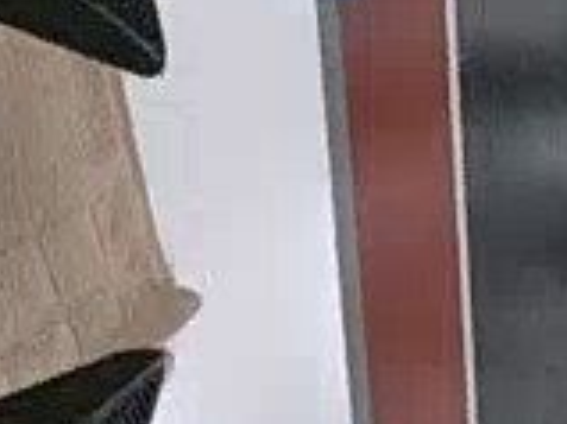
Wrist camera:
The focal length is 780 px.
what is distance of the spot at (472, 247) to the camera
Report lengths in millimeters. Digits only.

3244

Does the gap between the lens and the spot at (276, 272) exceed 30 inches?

No

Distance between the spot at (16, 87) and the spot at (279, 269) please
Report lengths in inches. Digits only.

7.3

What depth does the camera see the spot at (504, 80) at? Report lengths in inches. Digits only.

141.9

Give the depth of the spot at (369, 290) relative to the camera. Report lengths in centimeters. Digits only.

247.6

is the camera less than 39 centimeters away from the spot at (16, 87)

Yes

